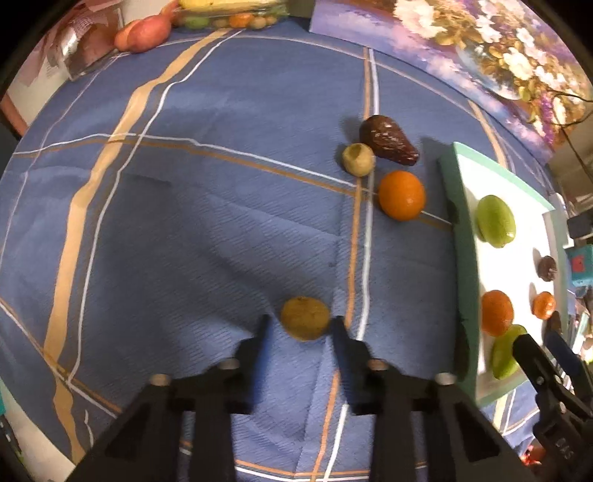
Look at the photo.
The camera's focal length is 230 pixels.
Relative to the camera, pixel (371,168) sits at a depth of 14.6 centimeters.
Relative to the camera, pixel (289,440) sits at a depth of 11.0 centimeters.
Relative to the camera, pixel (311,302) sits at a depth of 11.6 centimeters.
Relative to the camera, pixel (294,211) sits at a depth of 14.2 centimeters.
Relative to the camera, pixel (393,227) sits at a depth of 15.1 centimeters.
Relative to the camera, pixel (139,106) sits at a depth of 14.1 centimeters.
